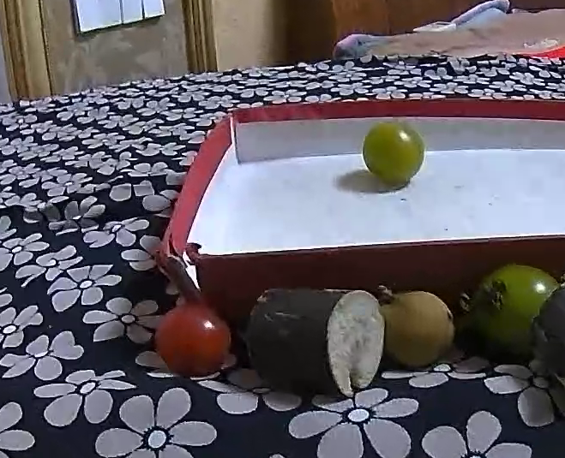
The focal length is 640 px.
Query: Compute the norm of the vector from the tomato at (x=395, y=151) to point (x=123, y=199).
Result: 6.1 in
Query: So how far away from us is the tomato at (x=395, y=151) in this picture?
Result: 13.8 in
Query: Which of these is closer to the viewer: point (x=231, y=311) or point (x=123, y=199)?
Result: point (x=231, y=311)
Query: Is point (x=261, y=335) in excess of 20 in from the lens?
Result: no
Query: Say the depth of point (x=393, y=144).
Result: 13.8 in
Query: What is the depth value of point (x=306, y=455)?
Result: 6.9 in
Query: How far off is point (x=544, y=339) from whoever took this picture?
Result: 7.2 in
Query: Estimate the distance that separates point (x=393, y=144) and point (x=231, y=311).
Result: 6.3 in
